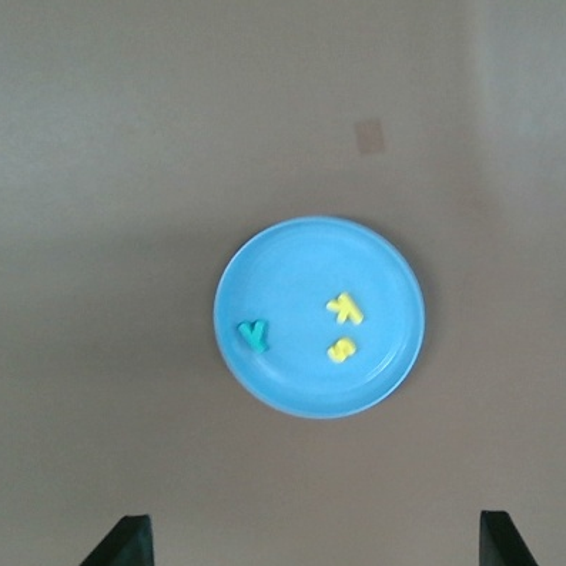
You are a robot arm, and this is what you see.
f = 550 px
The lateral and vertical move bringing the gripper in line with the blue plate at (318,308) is 1.0 inches to the left and 1.4 inches up.
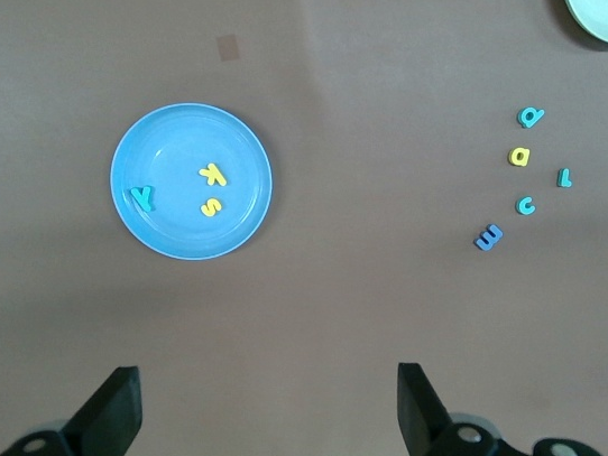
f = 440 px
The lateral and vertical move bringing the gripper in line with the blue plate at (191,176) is 5.1 inches to the left and 2.7 inches up.
